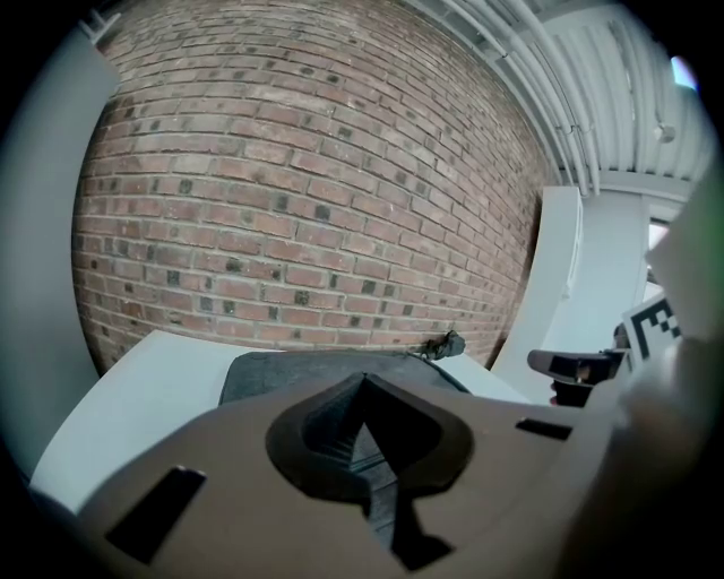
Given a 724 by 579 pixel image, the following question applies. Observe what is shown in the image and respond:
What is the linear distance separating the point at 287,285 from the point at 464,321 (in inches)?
31.88

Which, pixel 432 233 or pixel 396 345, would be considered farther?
pixel 396 345

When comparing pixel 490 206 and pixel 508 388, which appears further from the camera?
pixel 490 206

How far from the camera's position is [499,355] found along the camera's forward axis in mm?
982

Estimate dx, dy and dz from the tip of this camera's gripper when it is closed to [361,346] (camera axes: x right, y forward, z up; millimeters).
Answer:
(-8, 470, -150)

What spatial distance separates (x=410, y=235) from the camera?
527mm

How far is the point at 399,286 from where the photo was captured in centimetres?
56.8

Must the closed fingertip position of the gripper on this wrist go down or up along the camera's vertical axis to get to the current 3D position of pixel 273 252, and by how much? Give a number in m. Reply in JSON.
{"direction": "up", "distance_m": 0.145}

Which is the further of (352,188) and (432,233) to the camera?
(432,233)

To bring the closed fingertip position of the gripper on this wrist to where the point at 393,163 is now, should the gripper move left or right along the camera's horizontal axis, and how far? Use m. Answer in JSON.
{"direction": "right", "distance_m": 0.086}

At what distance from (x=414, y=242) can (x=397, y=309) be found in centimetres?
23.6

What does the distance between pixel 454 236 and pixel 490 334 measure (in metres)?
0.781

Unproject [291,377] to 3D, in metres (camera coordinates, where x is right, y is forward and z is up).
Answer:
(-0.101, 0.221, -0.128)

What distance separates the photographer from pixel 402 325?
62.1 cm

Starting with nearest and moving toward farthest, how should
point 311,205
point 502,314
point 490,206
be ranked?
1. point 311,205
2. point 490,206
3. point 502,314

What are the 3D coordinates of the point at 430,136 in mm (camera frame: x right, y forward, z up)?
(238, 449, 528)

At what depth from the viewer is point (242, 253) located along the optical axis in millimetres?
373

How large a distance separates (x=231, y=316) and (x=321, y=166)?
46.5 cm

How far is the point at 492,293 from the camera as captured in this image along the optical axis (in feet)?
2.691

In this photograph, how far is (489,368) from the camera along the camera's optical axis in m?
1.132

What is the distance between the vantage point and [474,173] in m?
0.558

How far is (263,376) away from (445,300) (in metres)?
0.679

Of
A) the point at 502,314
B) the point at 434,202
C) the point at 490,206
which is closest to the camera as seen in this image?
the point at 434,202

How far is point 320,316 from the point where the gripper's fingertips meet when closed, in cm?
40.7

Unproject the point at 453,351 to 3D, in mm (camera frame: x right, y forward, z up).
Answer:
(396, 664, -270)

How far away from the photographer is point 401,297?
582 mm

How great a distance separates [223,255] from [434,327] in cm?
78.7
